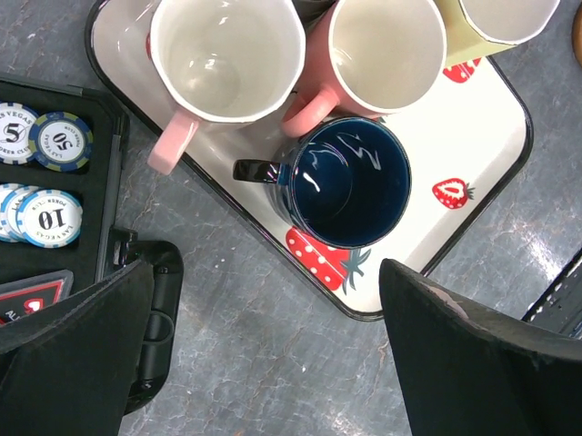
Counting only the direction the gripper points, the strawberry-print tray @ [506, 108] is ahead of the jaw tips by 9.7 in.
Centering the tool tip on the strawberry-print tray @ [506, 108] calls for a sideways translation of 9.3 in to the right.
